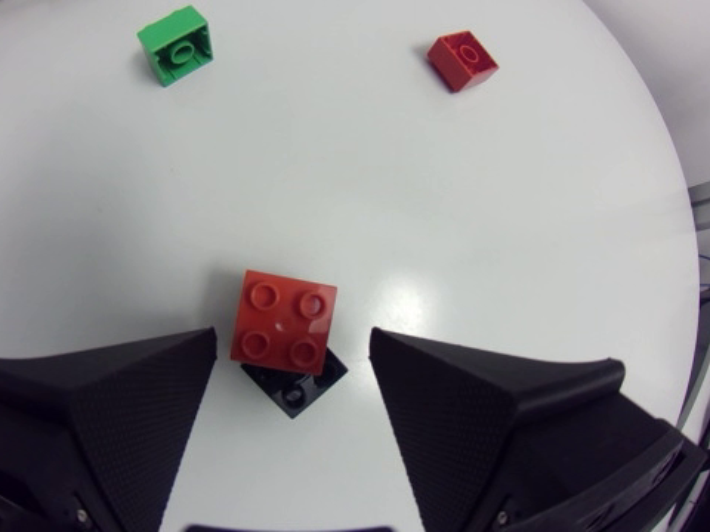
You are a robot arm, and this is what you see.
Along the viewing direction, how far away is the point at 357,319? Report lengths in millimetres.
156
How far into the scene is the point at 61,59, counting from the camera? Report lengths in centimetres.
11.7
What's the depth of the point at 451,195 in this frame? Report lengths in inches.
6.9
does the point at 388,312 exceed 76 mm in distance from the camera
yes
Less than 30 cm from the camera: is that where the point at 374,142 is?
yes
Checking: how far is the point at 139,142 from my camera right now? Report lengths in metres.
0.132
